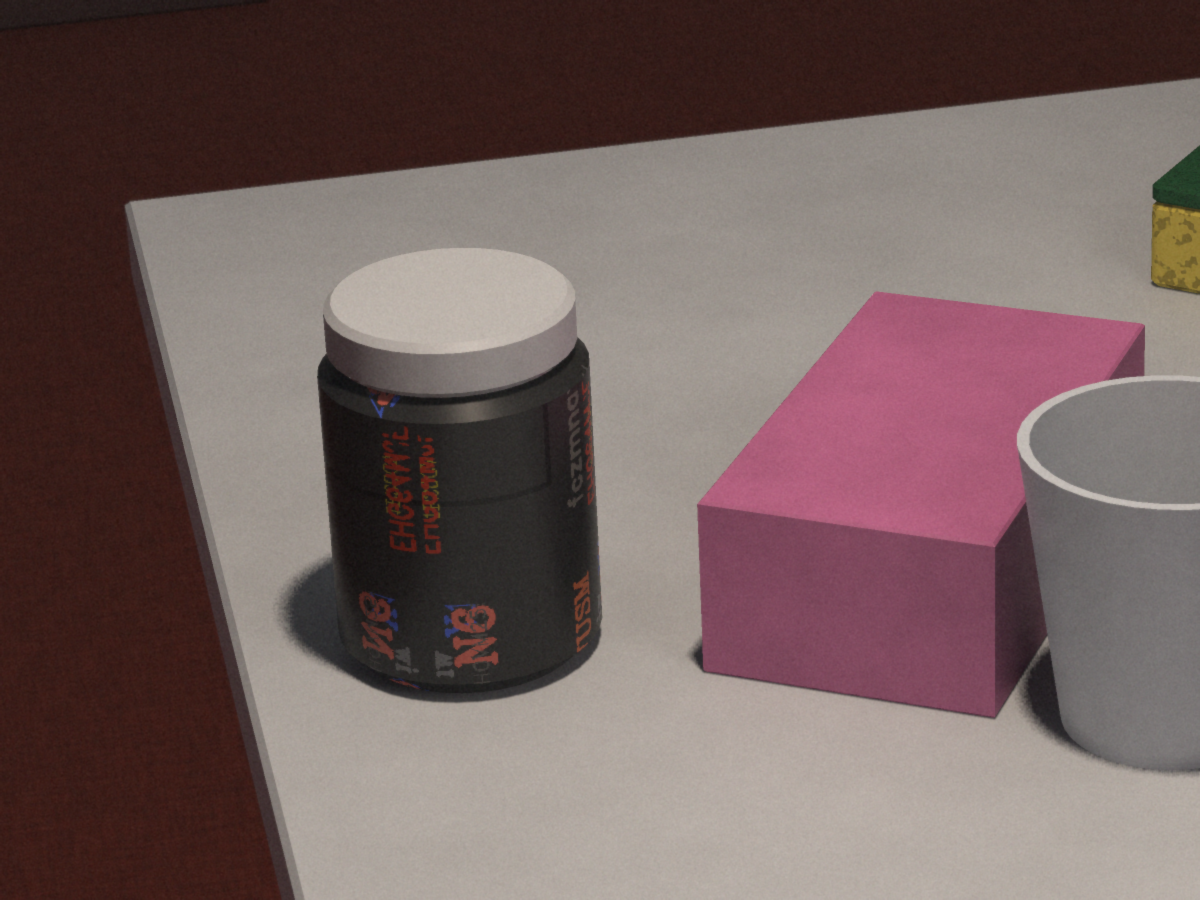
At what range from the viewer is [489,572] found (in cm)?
100.6

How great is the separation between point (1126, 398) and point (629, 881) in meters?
0.181

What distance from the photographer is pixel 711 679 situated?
1.028m

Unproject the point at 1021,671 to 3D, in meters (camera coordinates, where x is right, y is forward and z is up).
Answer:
(0.110, 1.021, -0.058)

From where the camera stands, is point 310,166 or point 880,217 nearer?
point 880,217

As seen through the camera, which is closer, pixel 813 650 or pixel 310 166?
pixel 813 650

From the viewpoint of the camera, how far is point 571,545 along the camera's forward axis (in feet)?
3.340

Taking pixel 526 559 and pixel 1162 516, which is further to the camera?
pixel 526 559

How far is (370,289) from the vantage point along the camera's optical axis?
39.94 inches

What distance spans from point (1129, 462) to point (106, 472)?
1.679m

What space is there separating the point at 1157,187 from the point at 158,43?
223.1 centimetres

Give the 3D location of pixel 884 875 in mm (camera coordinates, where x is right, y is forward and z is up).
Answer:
(68, 938, -102)

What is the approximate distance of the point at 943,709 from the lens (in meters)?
1.008

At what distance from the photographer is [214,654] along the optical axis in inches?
93.78

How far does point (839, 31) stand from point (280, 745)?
2.374 metres

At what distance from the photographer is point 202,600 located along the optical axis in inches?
96.30

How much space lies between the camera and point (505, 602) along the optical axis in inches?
39.79
